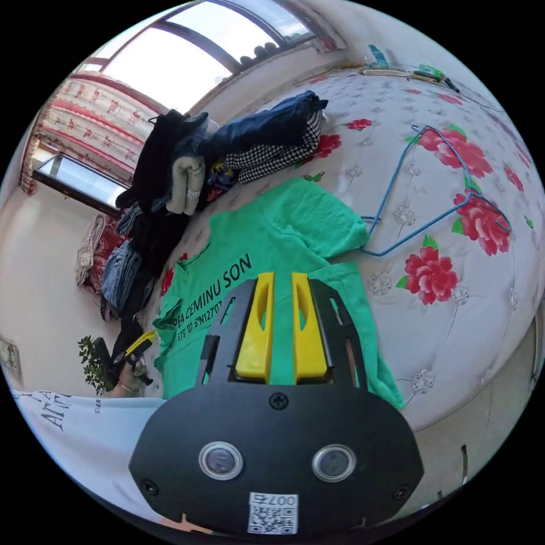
Pick the farther one: the surface at <184, 302> or the surface at <189, 358>.
surface at <184, 302>
Pick the farther one: the surface at <177, 346> or the surface at <398, 283>.
surface at <177, 346>
Pick the farther one: the surface at <202, 140> or the surface at <373, 359>.
surface at <202, 140>
